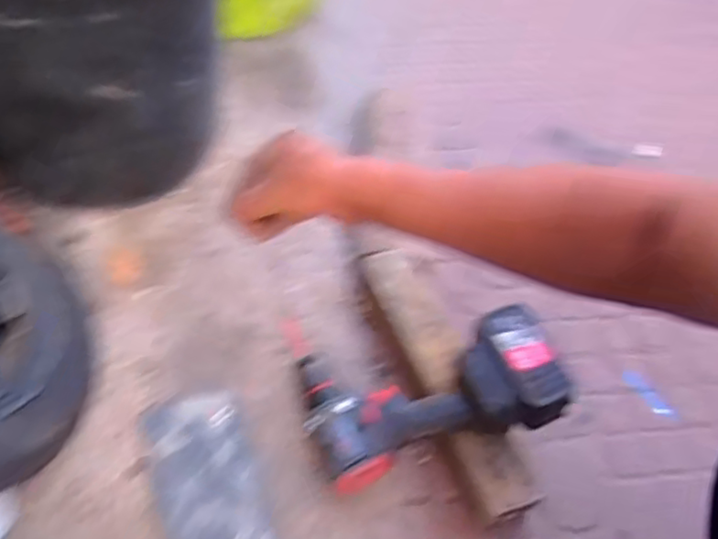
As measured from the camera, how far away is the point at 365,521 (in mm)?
640

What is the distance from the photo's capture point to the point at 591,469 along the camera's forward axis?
733mm

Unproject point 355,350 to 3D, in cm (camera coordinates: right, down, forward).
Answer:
(-0.4, 9.3, 75.5)

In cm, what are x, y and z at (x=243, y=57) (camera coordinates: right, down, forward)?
(-16.5, -30.2, 93.1)

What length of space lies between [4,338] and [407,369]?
1.348 feet

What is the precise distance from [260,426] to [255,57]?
1.789ft

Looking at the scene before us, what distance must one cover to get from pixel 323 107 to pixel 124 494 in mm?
602

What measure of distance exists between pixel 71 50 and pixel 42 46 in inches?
0.96

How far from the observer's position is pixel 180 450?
0.474 metres

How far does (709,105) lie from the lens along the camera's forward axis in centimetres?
120.9

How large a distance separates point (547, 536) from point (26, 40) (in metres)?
0.690

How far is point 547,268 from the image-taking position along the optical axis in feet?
1.605

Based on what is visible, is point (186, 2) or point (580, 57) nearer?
point (186, 2)

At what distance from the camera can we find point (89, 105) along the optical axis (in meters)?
0.631

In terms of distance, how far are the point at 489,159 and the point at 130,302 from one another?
0.593 m

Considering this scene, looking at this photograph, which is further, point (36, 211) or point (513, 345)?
point (36, 211)

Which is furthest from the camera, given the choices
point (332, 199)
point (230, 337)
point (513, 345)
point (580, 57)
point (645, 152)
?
point (580, 57)

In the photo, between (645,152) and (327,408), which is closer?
(327,408)

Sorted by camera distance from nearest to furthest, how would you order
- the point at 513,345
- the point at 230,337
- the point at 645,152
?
the point at 513,345 → the point at 230,337 → the point at 645,152

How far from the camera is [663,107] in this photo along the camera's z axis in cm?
119.0

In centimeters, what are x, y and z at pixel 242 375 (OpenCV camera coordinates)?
(-12.6, 11.4, 70.1)

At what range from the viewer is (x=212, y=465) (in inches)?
18.38

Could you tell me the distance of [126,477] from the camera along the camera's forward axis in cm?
62.2
